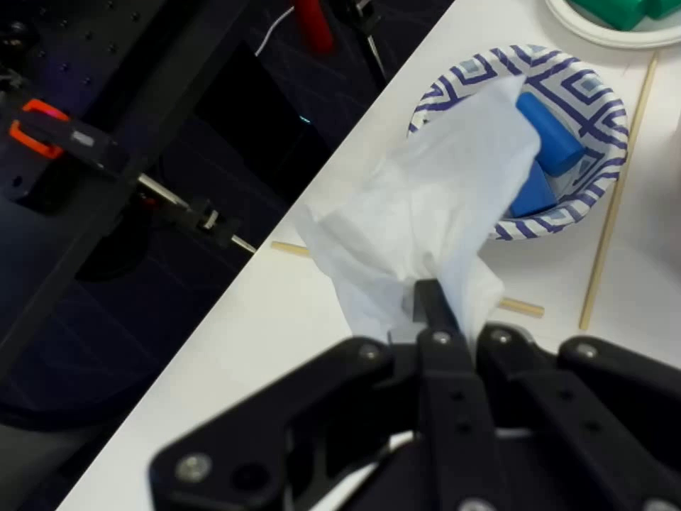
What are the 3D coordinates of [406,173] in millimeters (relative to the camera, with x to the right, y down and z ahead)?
(22, -27, 174)

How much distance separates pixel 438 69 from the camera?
0.448 metres

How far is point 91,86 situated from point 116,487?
1.001 feet

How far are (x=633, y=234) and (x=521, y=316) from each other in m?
0.096

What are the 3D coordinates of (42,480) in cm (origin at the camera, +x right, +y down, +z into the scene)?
(-38.1, 28.7, 66.8)

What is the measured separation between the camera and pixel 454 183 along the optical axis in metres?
0.166

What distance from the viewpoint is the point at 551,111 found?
1.322ft

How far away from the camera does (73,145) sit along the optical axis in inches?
12.10

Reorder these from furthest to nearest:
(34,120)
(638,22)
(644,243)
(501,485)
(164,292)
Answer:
(164,292)
(638,22)
(644,243)
(34,120)
(501,485)

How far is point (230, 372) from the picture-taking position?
0.417 metres

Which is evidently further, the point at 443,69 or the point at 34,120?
the point at 443,69

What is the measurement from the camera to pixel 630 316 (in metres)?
0.347

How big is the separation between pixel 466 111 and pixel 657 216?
0.261 metres

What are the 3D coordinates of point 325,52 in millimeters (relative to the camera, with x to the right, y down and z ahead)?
(-43, -580, 1487)

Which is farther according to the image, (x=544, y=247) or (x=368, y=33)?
(x=368, y=33)

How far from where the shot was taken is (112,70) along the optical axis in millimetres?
338

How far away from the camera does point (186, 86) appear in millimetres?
328

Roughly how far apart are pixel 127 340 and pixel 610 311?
4.339 ft

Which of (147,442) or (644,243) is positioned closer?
(644,243)

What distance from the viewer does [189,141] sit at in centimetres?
154.3

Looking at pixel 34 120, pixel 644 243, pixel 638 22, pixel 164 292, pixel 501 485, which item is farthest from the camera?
pixel 164 292

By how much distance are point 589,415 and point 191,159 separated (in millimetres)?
1542

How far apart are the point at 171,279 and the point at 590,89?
1.245 m
